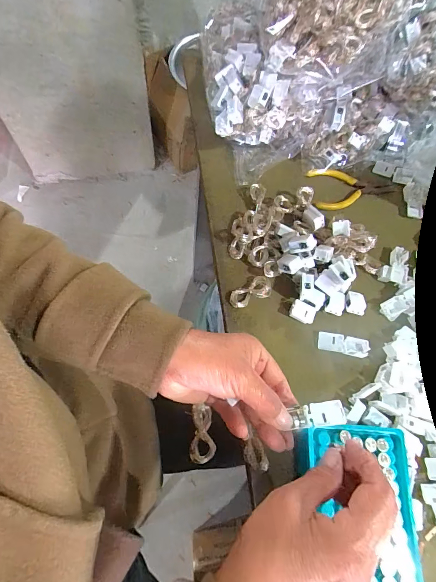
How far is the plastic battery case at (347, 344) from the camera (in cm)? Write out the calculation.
Edge pixels: (317, 339), (370, 350)
Actual span across the line of sight ≈ 6.0 cm
Span in pixels = √((370 − 317)² + (350 − 339)²) = 54 px
Focal length ≈ 320 px
Distance from the camera = focal length × actual span ÷ span in pixels = 320 × 6.0 ÷ 54 = 35.6 cm
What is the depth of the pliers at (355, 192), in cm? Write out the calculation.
Edge pixels: (306, 174), (395, 189)
Actual span across the line of sight ≈ 12.3 cm
Span in pixels = √((395 − 306)² + (189 − 174)²) = 90 px
Distance from the camera = focal length × actual span ÷ span in pixels = 320 × 12.3 ÷ 90 = 43.7 cm
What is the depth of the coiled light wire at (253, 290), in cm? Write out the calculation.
Edge pixels: (229, 301), (271, 283)
Actual span across the line of sight ≈ 5.3 cm
Span in pixels = √((271 − 229)² + (301 − 283)²) = 46 px
Distance from the camera = focal length × actual span ÷ span in pixels = 320 × 5.3 ÷ 46 = 36.9 cm
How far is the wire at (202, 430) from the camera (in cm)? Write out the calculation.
Edge pixels: (202, 404), (202, 465)
Actual span across the line of sight ≈ 5.8 cm
Span in pixels = 465 − 404 = 61 px
Distance from the camera = focal length × actual span ÷ span in pixels = 320 × 5.8 ÷ 61 = 30.4 cm
